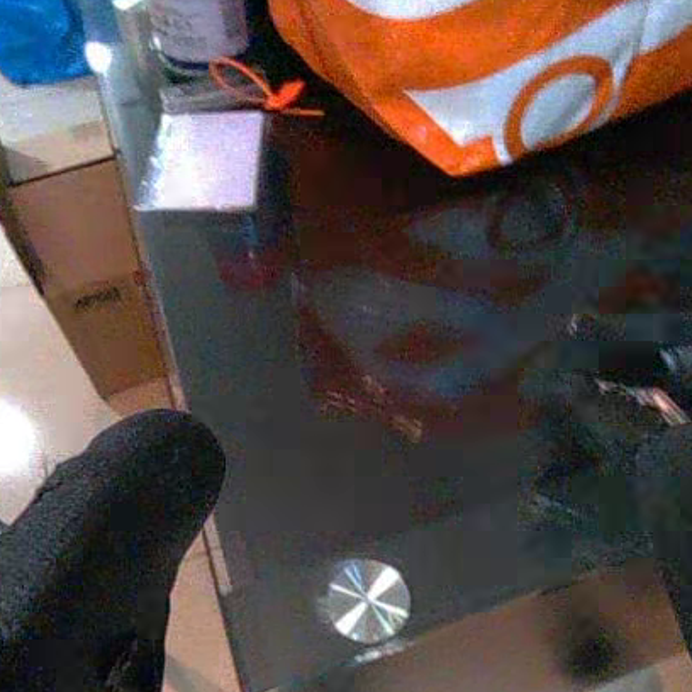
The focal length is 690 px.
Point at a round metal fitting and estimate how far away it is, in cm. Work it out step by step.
Location: (365, 599)
Edge pixels: (328, 583), (406, 620)
Apparent span = sqrt((406 - 328)^2 + (620 - 583)^2) = 86 px
Real span ≈ 3.1 cm
Depth = focal length * real span / apparent span = 690 * 3.1 / 86 = 24.9 cm
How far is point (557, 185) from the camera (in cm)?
34.8
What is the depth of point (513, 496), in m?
0.262
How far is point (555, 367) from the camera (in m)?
0.288
